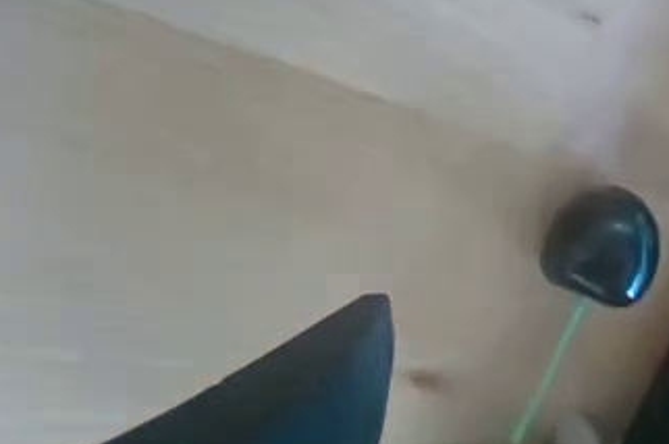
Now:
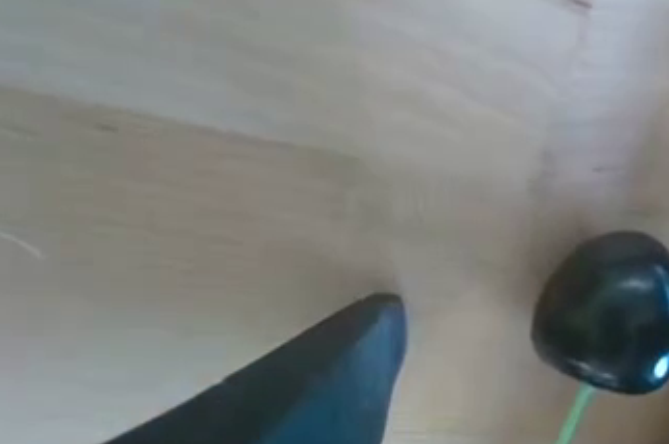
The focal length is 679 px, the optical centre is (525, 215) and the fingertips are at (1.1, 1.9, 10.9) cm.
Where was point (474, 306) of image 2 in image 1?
[496, 236]
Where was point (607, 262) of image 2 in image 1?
[599, 202]
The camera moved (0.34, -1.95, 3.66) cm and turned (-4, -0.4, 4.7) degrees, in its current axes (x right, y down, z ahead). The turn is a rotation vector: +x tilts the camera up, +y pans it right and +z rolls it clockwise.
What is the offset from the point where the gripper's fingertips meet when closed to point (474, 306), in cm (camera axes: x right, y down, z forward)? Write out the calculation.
In image 1: (496, 236)
Lens distortion: small
Corrected for the turn = (496, 236) rotated by (4, 0.4, -4.7) degrees = (501, 191)
Disparity in y = 191 - 306 = -115 px
Pixels from centre = 191 - 215 = -24 px
Depth = (focal length * move down - pixels from centre * move ahead) / disparity = (679 * (-1.95) - (-24) * 3.66) / (-115) = (-1324.05 - (-87.84)) / (-115) = -1236.21 / (-115) = 10.7 cm
Right of the camera = (x - centre x) * depth / focal length = (474 - 525) * 10.7 / 679 = -0.8 cm
Down from the camera = (y - centre y) * depth / focal length = (306 - 215) * 10.7 / 679 = 1.4 cm
Offset = (right, down, depth) - fingertips = (-0.8, 1.4, 10.7) - (1.1, 1.9, 10.9) = (-1.9, -0.5, -0.2) cm
Is that point where the fingertips would close? yes
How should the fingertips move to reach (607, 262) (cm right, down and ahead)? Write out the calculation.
In image 1: (599, 202)
Lens distortion: small
Corrected for the turn = (599, 202) rotated by (4, 0.4, -4.7) degrees = (601, 148)
Disparity in y = 148 - 262 = -114 px
Pixels from centre = 148 - 215 = -67 px
Depth = (focal length * move down - pixels from centre * move ahead) / disparity = (679 * (-1.95) - (-67) * 3.66) / (-114) = (-1324.05 - (-245.22)) / (-114) = -1078.83 / (-114) = 9.5 cm
Right of the camera = (x - centre x) * depth / focal length = (607 - 525) * 9.5 / 679 = 1.1 cm
Down from the camera = (y - centre y) * depth / focal length = (262 - 215) * 9.5 / 679 = 0.7 cm
Offset = (right, down, depth) - fingertips = (1.1, 0.7, 9.5) - (1.1, 1.9, 10.9) = (0.0, -1.2, -1.4) cm
Is that point where the fingertips would close? maybe
